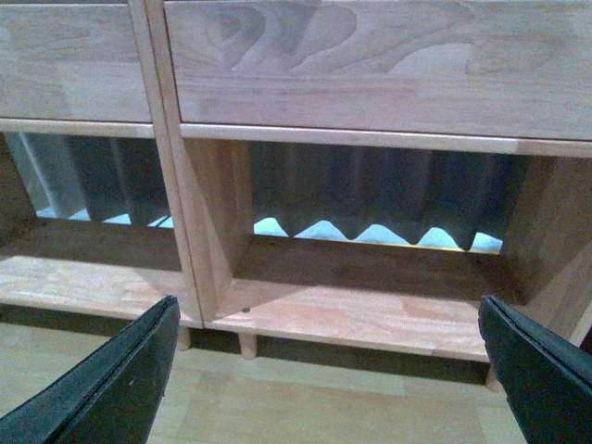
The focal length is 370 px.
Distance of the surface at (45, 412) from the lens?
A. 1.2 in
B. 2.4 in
B
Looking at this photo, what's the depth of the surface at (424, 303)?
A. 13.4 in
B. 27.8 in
B
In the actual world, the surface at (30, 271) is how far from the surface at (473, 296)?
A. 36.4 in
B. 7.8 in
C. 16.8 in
A
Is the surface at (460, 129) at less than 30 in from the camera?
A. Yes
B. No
A
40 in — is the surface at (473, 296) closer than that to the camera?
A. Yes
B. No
A
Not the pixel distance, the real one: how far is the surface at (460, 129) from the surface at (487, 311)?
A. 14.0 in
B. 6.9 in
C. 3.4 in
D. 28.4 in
A
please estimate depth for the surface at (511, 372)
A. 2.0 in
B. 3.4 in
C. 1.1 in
B
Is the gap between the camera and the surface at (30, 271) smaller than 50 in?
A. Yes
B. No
A
